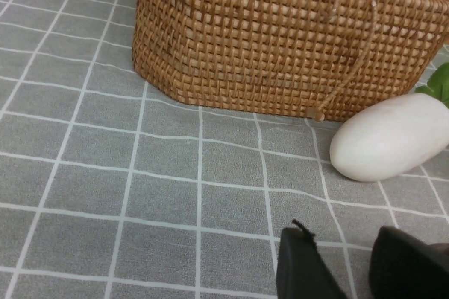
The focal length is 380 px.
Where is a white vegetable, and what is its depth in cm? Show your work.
Position in the image: (400, 131)
Endpoints: (376, 104), (405, 171)
Apparent span = √((405 - 376)² + (171 - 104)²) = 73 px
Actual span ≈ 5.6 cm
Distance from the camera = focal length · actual span / apparent span = 380 · 5.6 / 73 = 29.2 cm
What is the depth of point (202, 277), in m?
0.221
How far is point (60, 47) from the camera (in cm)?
34.7
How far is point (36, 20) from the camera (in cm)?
37.0
